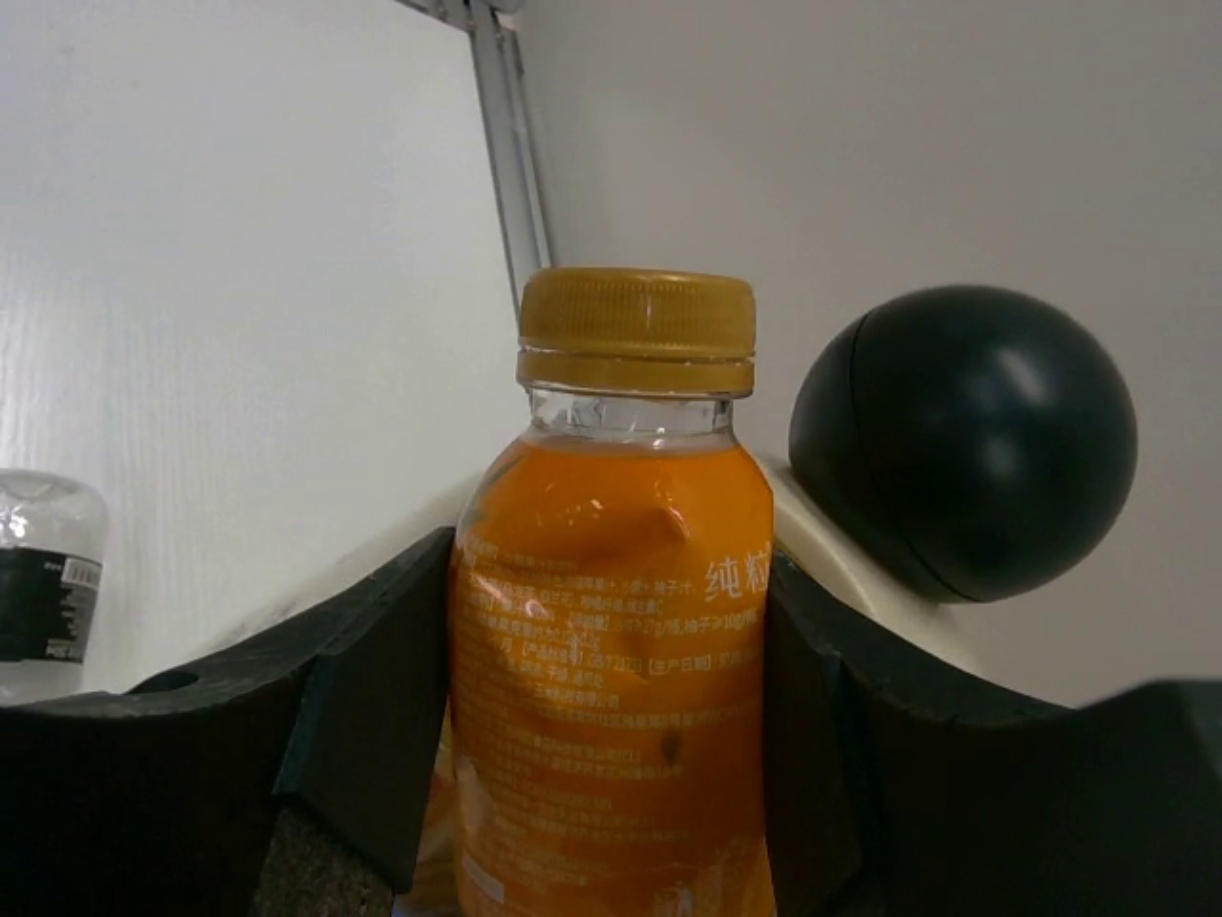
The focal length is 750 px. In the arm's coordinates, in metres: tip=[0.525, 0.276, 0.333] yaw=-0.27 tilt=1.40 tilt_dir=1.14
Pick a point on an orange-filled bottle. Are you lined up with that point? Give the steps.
Orange-filled bottle: pixel (613, 553)
Where the gripper would land if it went straight down: (598, 549)
Offset right in the image ≈ -0.024 m
Offset up in the image ≈ -0.015 m
Image right, in the arm's axes = (cos(yaw), sin(yaw)) = (cos(-0.27), sin(-0.27)) = (0.964, -0.267)
Image up, in the arm's axes = (-sin(yaw), cos(yaw)) = (0.267, 0.964)
Move = offset right × image right + offset up × image up = -0.024 × (0.964, -0.267) + (-0.015) × (0.267, 0.964) = (-0.027, -0.008) m
Goal = tip + move = (0.525, 0.276) + (-0.027, -0.008) = (0.498, 0.268) m
Distance to move = √((-0.027)² + (-0.008)²) = 0.028 m
Lined up (within 0.02 m)? 0.028 ≥ 0.02, so no
